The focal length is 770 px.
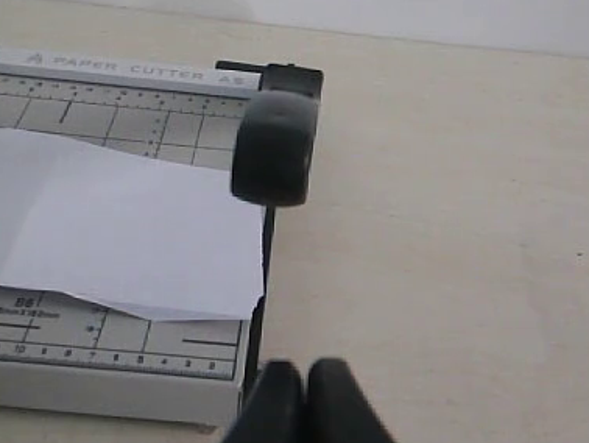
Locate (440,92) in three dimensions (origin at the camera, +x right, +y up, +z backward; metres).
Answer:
(0.106, 0.093, -0.555)

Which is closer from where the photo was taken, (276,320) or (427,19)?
(276,320)

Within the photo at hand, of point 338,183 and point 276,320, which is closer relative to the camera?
point 276,320

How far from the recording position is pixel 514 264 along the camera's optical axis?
43.7 centimetres

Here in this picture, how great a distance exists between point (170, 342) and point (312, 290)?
0.10 metres

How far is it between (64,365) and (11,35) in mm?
331

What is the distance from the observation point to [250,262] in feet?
1.22

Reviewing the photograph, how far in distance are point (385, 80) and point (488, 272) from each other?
0.19 metres

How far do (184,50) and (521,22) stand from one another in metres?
0.26

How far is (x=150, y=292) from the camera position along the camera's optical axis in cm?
34.8

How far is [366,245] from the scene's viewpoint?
0.44 metres

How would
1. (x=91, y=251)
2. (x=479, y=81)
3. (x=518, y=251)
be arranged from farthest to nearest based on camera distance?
1. (x=479, y=81)
2. (x=518, y=251)
3. (x=91, y=251)

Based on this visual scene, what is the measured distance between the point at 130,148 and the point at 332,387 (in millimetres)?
342

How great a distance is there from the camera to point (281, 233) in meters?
0.44

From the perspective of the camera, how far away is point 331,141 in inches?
19.93

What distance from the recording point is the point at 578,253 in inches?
17.57

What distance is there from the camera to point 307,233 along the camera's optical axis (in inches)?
17.46

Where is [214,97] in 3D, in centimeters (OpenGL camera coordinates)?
(-4.9, 7.6, -46.8)

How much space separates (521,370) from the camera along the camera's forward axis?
385 millimetres

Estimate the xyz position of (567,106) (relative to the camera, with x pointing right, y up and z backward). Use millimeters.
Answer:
(197, 83, -553)

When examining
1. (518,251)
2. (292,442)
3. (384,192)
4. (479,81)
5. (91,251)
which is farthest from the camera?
(479,81)

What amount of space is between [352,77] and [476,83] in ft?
0.30

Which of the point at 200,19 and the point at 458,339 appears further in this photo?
the point at 200,19
